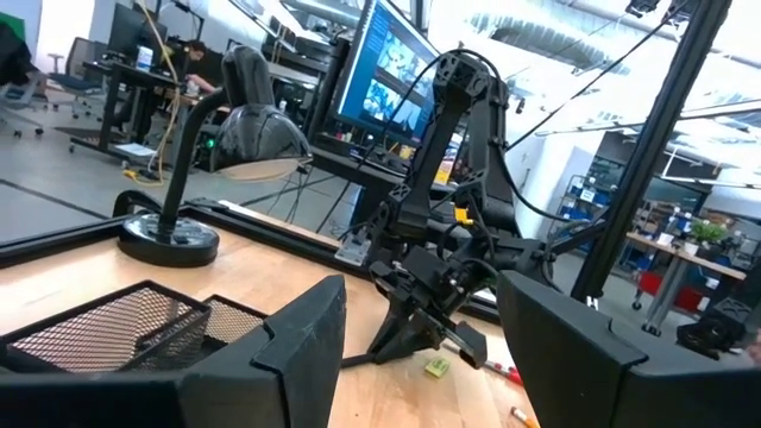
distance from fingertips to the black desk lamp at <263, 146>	39.5 cm.
